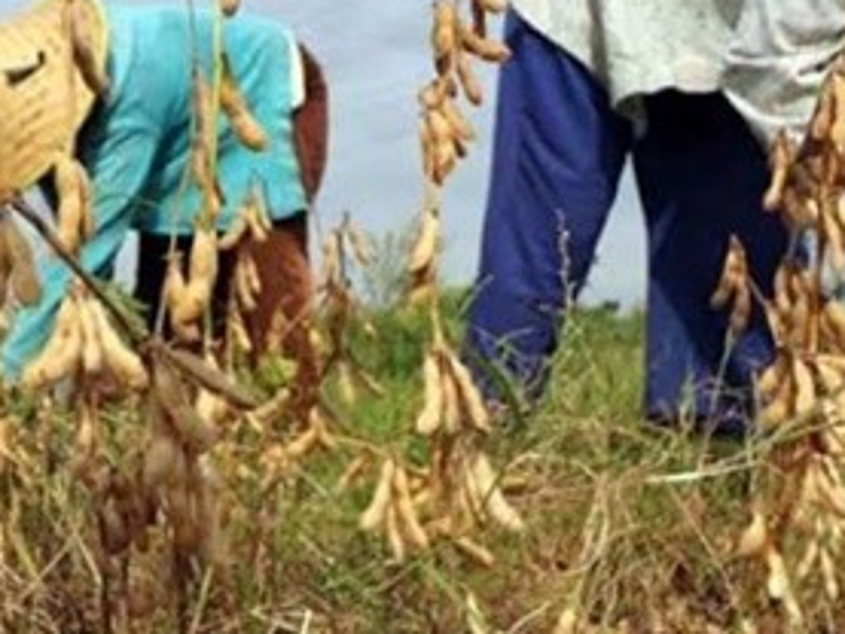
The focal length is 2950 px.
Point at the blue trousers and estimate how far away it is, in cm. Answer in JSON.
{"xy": [571, 217], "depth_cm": 369.3}
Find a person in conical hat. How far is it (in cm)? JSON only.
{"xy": [764, 13], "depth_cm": 336.7}
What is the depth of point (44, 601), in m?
2.638
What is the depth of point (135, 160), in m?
3.812
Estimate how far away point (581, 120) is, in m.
3.735
